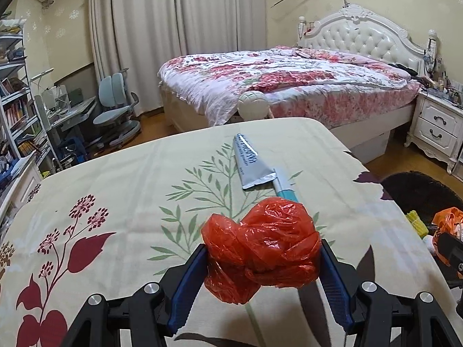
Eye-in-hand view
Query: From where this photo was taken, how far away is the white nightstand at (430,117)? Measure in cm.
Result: About 123.4 centimeters from the camera.
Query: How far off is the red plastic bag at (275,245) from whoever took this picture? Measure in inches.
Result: Its depth is about 3.8 inches.
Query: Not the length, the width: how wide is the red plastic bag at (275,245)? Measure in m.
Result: Probably around 0.039 meters.
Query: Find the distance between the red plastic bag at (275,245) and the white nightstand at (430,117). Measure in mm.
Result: They're about 1935 millimeters apart.
